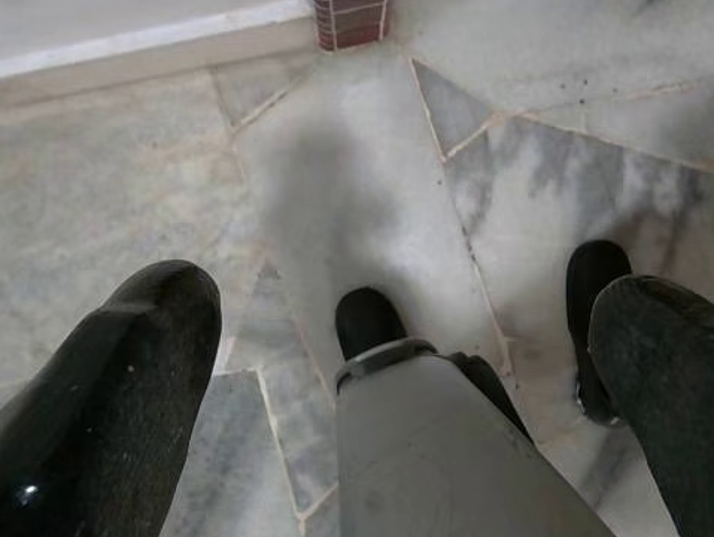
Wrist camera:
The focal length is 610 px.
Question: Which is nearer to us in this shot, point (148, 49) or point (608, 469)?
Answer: point (148, 49)

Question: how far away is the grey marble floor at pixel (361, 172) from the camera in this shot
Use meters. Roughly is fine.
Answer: 0.66

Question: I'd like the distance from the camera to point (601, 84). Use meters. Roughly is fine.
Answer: 0.65

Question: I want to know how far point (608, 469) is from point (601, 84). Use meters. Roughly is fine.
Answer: 0.43

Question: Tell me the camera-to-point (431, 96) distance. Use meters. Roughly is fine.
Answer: 0.65

